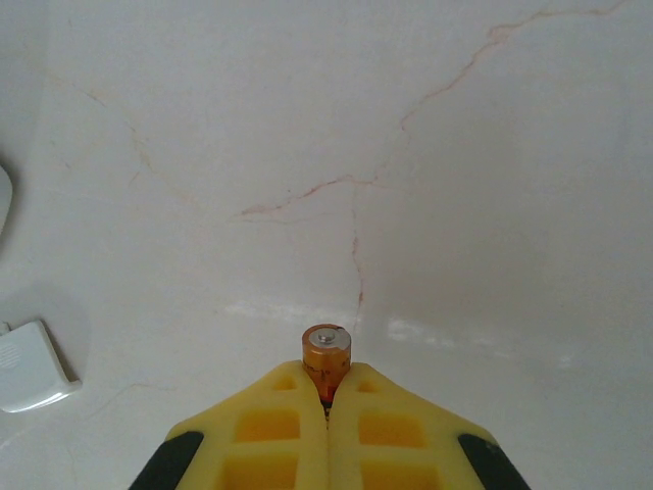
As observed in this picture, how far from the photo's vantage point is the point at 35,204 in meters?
0.148

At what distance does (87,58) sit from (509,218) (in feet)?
0.442

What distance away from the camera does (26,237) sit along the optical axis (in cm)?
15.4

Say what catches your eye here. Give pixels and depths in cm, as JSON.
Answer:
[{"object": "battery", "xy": [327, 353], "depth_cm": 8.2}]

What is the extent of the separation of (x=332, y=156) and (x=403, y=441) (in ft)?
0.237

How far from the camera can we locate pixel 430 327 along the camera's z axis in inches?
4.54

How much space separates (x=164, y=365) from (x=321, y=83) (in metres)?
0.116

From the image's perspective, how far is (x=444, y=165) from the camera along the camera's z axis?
103 millimetres

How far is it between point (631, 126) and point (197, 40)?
0.112m

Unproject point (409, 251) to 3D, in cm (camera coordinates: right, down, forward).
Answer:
(2.4, 0.2, 11.1)

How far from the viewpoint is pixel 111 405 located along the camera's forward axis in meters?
0.166

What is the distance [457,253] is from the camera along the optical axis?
0.108 meters

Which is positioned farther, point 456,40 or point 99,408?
point 99,408

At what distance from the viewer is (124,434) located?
0.551 ft

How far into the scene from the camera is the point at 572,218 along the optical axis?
0.319ft

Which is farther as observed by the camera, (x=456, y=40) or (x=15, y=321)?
(x=15, y=321)

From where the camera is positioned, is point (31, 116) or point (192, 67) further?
point (31, 116)

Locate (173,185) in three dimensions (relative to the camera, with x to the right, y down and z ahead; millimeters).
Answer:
(-48, -19, 128)
